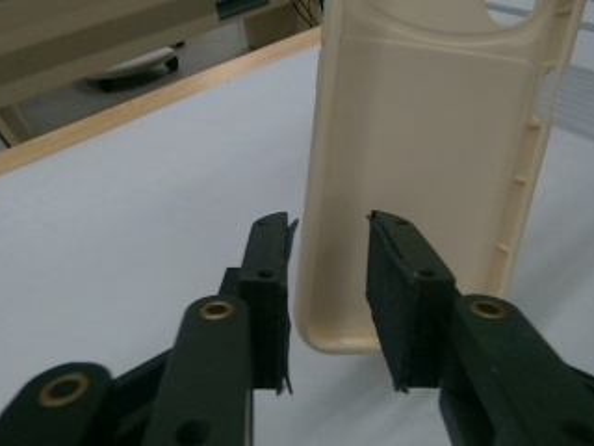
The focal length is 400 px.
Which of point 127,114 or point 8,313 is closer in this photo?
point 8,313

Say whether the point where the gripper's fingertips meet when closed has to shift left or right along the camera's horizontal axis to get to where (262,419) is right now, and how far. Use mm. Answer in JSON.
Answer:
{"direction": "left", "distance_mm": 23}

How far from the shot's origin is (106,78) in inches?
78.11

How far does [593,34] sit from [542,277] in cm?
32.7

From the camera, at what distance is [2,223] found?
305 millimetres

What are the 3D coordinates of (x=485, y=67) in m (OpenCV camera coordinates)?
(0.065, -0.053, 0.139)

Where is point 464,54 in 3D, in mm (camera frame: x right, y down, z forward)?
(56, -56, 135)

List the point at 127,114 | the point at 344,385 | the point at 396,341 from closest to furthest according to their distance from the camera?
1. the point at 396,341
2. the point at 344,385
3. the point at 127,114

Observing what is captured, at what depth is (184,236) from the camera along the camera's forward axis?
0.891ft

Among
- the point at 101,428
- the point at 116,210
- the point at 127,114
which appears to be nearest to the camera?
the point at 101,428

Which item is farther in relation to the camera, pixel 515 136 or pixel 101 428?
pixel 515 136

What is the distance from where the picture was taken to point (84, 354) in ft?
0.707

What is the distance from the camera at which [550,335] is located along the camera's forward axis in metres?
0.192

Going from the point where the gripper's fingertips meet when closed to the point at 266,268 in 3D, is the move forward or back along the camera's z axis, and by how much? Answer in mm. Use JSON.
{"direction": "back", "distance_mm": 34}

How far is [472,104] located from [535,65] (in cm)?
2.3

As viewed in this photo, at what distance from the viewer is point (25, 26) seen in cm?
112.0

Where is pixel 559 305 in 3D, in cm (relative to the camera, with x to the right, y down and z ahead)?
(13.1, 4.1, 20.3)

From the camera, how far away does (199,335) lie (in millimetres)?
65

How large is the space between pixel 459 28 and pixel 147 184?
10.10 inches

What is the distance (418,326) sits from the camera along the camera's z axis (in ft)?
0.253

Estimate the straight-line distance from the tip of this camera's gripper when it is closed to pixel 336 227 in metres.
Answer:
0.038

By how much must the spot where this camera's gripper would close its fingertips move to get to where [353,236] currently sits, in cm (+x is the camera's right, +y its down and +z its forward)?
(1.4, -0.2, 3.9)

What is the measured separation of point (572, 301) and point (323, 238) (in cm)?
14.2

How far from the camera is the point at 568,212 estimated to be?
245 millimetres

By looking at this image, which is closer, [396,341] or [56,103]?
[396,341]

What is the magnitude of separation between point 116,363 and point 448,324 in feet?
0.626

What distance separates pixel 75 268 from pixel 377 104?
223 millimetres
